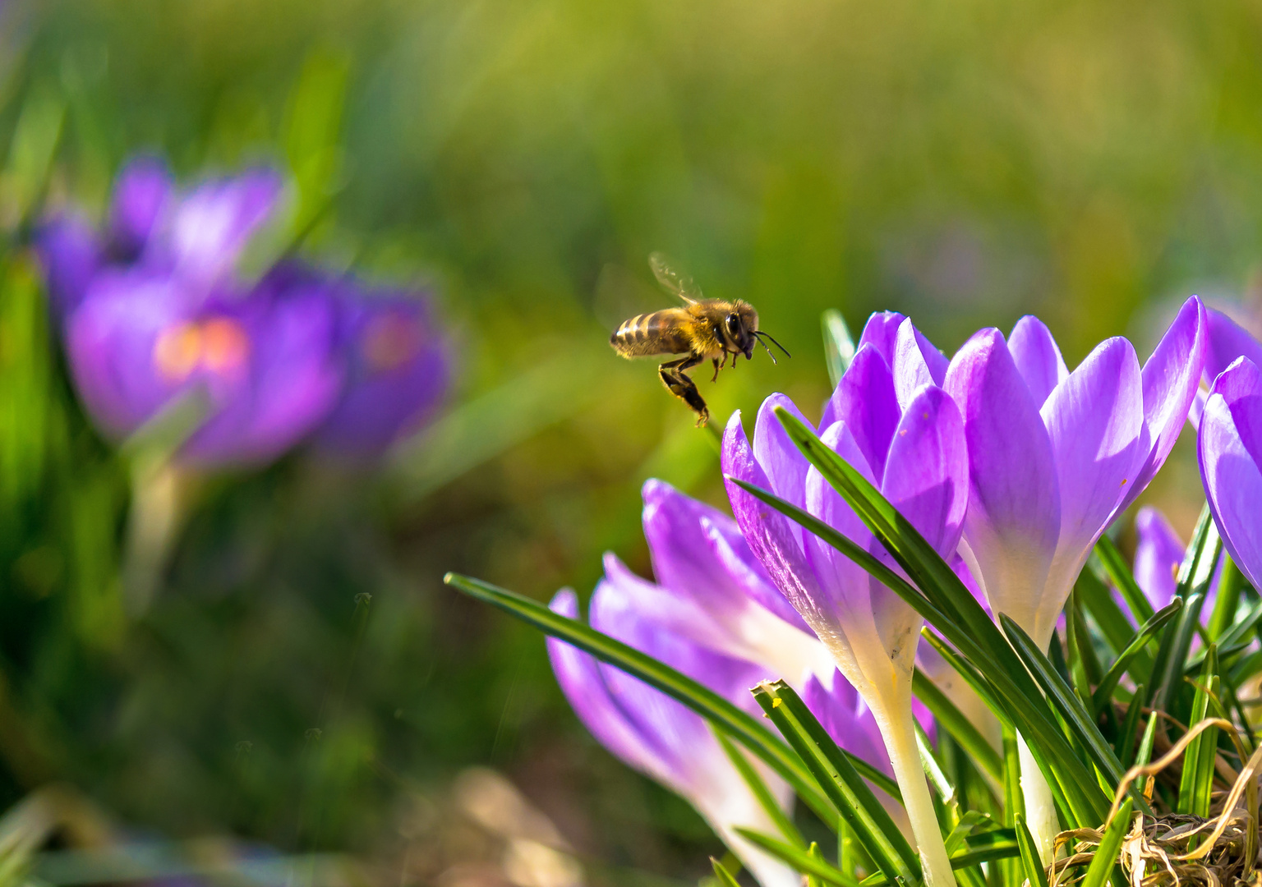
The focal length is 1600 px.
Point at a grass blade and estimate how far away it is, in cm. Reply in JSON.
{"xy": [944, 612], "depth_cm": 14.9}
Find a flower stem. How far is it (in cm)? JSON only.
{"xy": [1038, 804], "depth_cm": 15.8}
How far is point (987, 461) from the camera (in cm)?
14.7
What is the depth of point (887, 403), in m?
0.151
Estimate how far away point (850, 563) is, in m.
0.149
